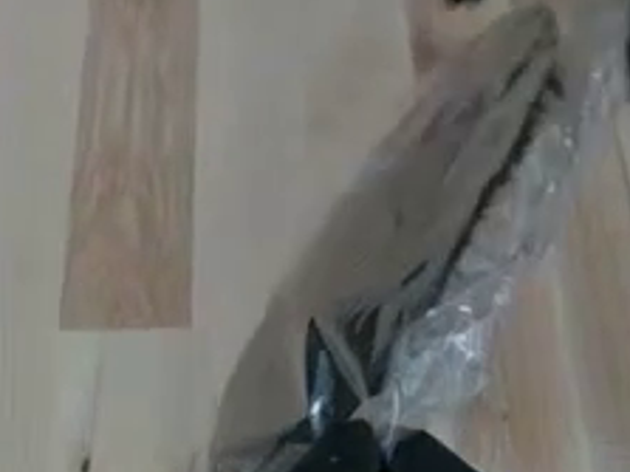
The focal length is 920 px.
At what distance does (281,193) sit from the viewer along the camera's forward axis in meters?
0.347

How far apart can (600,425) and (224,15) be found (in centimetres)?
22.1

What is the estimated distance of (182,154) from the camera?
1.164ft

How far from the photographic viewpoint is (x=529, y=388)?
31.0cm

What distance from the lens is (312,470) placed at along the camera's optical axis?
8.8 centimetres

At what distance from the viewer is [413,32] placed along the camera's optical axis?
38.8 centimetres

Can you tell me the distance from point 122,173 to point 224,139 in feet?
0.135

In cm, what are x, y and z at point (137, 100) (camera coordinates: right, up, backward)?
(-7.1, 5.3, -36.8)

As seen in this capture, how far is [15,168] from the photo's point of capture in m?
0.350

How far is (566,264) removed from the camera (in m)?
0.335

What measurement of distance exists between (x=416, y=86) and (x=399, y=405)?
0.908ft

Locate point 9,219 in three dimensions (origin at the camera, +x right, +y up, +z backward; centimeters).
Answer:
(-11.3, 0.6, -33.9)

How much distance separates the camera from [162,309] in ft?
1.055

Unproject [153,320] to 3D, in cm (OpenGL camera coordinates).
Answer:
(-5.6, -3.0, -32.0)

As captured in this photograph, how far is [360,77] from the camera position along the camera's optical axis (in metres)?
0.376
